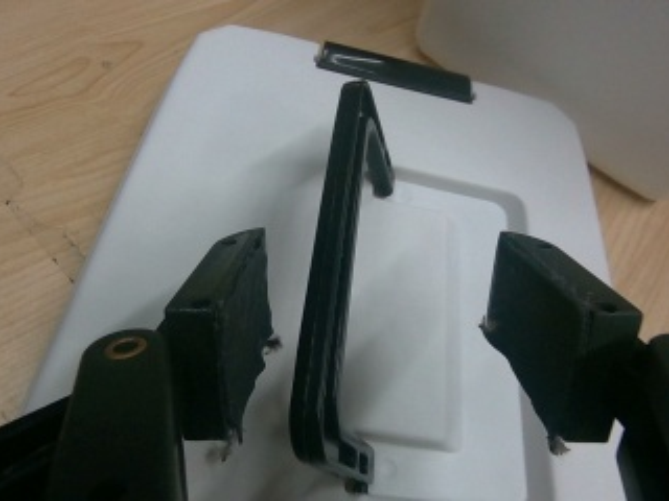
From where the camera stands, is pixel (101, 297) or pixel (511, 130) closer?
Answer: Pixel (101, 297).
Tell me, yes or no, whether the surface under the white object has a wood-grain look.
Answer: Yes, the surface has a wood-grain look.
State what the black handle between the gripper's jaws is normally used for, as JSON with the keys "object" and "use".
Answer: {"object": "black handle", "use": "lifting and carrying"}
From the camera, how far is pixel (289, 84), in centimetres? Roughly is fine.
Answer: 19 cm.
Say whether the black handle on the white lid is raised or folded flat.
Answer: The black handle is raised.
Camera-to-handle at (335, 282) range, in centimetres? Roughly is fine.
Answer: 10 cm.
